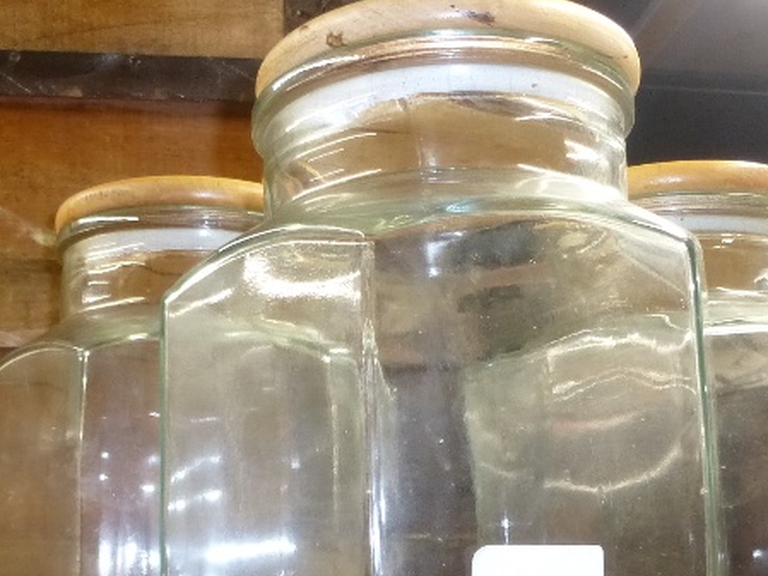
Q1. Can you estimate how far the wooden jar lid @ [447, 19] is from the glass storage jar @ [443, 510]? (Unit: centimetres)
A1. Looks like 15.0 centimeters.

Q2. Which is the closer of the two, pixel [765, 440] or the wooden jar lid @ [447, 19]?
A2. Going with the wooden jar lid @ [447, 19].

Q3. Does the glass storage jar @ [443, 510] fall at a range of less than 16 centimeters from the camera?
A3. no

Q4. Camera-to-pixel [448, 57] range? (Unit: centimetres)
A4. It's about 41.2 centimeters away.

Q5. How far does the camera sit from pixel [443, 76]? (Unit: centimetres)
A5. About 41.4 centimeters.

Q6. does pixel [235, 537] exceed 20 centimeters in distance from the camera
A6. yes

